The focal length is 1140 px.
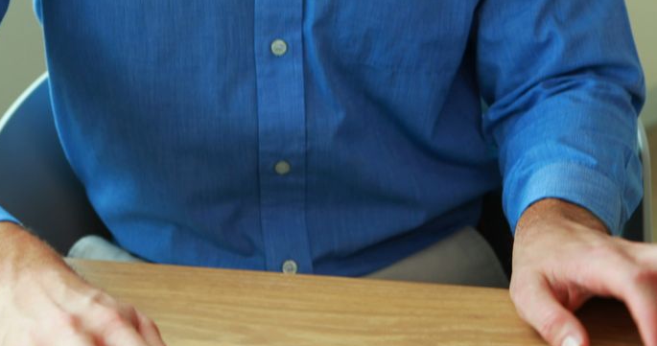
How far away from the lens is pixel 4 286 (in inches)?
30.9

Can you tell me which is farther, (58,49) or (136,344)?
(58,49)

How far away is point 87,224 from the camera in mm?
1287

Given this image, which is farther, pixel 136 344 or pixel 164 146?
pixel 164 146

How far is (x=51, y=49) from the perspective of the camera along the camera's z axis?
116 cm

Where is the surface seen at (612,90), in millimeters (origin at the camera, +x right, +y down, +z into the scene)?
(277, -80, 1108)

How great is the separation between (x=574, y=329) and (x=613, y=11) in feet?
1.64

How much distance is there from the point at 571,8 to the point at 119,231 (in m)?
0.53

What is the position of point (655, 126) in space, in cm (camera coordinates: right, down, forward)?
(93, -13, 324)

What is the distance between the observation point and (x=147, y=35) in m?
1.13

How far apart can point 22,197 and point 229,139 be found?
0.22 metres

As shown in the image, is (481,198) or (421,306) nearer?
(421,306)

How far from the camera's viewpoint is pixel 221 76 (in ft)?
3.74

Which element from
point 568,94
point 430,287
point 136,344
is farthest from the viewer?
point 568,94

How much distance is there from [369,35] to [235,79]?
0.14 meters

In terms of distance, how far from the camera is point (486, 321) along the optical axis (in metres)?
0.81

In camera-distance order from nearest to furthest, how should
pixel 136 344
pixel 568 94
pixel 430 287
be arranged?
pixel 136 344, pixel 430 287, pixel 568 94

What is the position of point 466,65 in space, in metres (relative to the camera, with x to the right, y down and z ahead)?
(0.15, -0.12, 1.26)

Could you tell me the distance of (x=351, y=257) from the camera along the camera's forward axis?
1.23 meters

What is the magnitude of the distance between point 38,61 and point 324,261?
1138 mm

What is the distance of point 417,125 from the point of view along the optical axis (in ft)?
3.97

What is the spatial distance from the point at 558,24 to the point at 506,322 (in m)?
0.44

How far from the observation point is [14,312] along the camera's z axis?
759 mm
